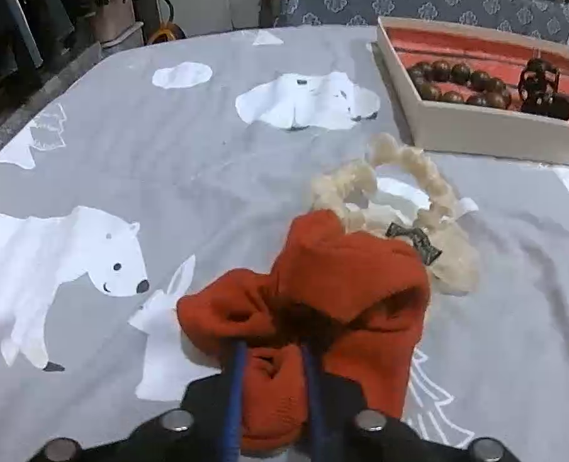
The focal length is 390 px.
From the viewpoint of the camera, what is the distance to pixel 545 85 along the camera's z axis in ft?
0.80

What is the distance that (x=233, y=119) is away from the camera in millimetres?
269

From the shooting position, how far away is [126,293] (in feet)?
0.53

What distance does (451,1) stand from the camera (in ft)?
3.89

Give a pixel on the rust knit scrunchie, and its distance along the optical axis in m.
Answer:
(321, 298), 0.107 m

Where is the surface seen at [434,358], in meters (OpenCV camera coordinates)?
(0.056, 0.047, 0.132)

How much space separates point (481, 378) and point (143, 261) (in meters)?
0.16

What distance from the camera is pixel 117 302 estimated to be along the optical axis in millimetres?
159

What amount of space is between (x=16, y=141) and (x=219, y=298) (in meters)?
0.26

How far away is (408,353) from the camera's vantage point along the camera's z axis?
0.11 m

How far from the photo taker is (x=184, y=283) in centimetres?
16.5

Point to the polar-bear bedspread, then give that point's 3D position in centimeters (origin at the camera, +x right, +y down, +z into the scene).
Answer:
(82, 185), at (-13.0, -3.0, 22.4)

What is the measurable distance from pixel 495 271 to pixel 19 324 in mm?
224

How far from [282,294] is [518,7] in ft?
5.54

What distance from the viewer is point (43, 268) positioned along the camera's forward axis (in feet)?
0.57

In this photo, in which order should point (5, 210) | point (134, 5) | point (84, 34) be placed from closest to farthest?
1. point (5, 210)
2. point (84, 34)
3. point (134, 5)

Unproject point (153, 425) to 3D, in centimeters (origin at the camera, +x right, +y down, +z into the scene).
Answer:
(-2.8, 4.1, 7.2)

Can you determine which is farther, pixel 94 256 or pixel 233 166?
pixel 233 166

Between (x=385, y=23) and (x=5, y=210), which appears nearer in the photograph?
(x=5, y=210)

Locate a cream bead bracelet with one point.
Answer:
(403, 204)
